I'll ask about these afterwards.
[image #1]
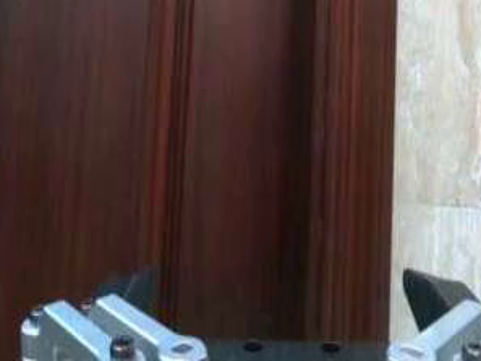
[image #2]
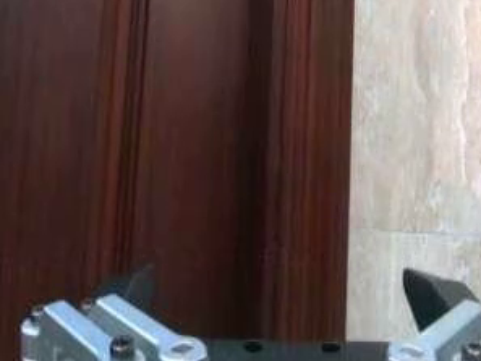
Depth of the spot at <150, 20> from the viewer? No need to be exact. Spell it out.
Fifty-six centimetres.

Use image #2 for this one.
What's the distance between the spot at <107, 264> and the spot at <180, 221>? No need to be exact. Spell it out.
Eight centimetres.

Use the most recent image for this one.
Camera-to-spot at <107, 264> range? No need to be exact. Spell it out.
Fifty-five centimetres.

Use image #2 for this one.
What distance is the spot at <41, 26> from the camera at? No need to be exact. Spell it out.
Fifty-four centimetres.

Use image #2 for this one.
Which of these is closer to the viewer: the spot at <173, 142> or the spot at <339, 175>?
The spot at <339, 175>.

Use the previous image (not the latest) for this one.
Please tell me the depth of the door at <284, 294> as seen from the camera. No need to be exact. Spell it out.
Fifty-seven centimetres.

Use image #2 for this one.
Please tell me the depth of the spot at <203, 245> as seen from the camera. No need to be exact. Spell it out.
Fifty-seven centimetres.

